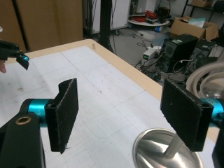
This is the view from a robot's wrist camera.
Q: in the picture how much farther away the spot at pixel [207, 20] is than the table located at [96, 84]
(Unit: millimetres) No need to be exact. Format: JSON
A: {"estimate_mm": 2312}
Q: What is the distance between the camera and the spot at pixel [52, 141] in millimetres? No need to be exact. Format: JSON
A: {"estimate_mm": 70}
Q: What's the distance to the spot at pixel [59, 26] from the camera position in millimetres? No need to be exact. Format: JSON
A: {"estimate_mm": 1824}
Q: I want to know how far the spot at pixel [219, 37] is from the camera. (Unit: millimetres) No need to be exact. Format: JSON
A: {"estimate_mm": 2528}
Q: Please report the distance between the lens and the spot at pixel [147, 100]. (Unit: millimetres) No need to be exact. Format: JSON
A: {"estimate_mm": 471}
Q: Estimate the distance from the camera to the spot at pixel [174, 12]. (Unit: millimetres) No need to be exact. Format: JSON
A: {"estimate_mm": 3008}
